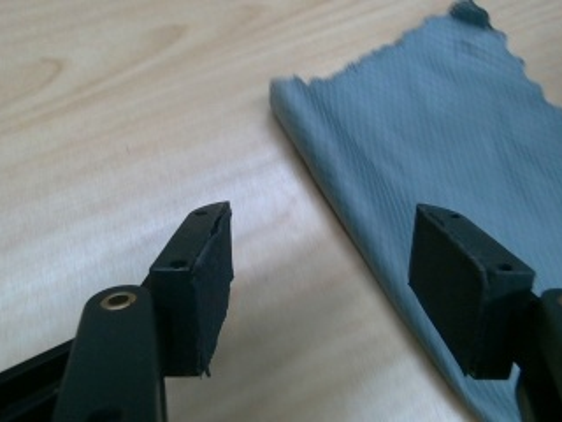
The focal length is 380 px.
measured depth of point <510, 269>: 7 cm
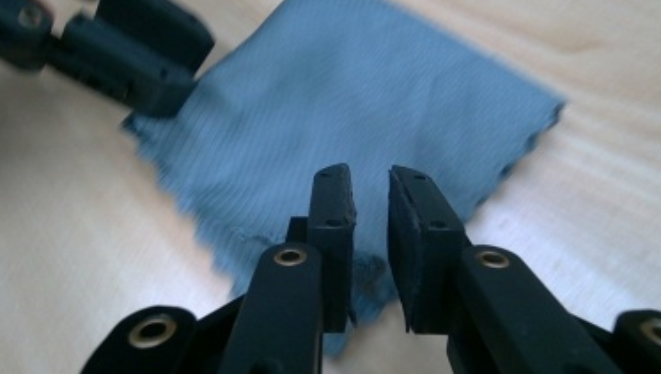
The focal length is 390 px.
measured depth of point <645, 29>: 15 cm
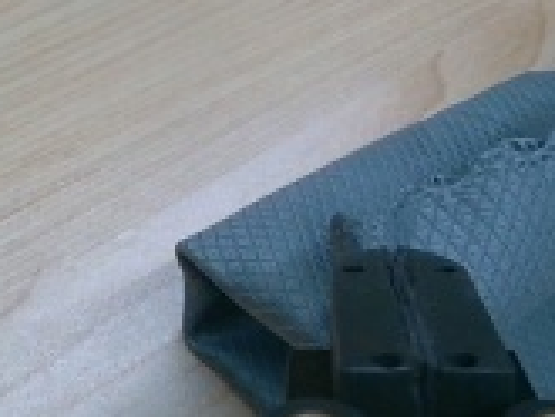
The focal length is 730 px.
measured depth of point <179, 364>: 16 cm
